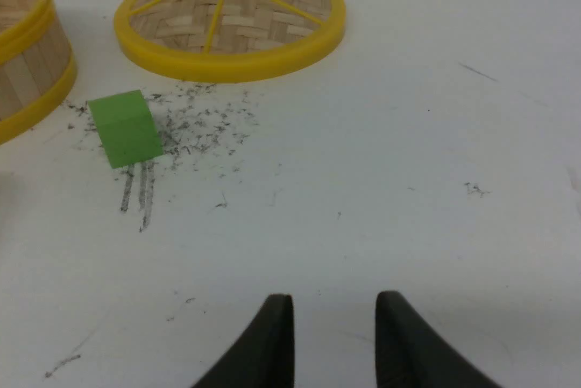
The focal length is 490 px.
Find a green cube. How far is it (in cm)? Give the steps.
Position in the image: (126, 127)
Edge pixels: (115, 94), (137, 162)
Size in the image = √((137 − 115)² + (162 − 94)²) = 71 px
True size ≈ 4.5 cm
Depth = focal length × true size ÷ size in the image = 490 × 4.5 ÷ 71 = 31.1 cm
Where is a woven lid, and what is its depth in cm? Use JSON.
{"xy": [228, 67], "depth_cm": 38.9}
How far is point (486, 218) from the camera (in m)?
0.288
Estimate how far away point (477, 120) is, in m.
0.359
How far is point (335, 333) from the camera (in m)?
0.235
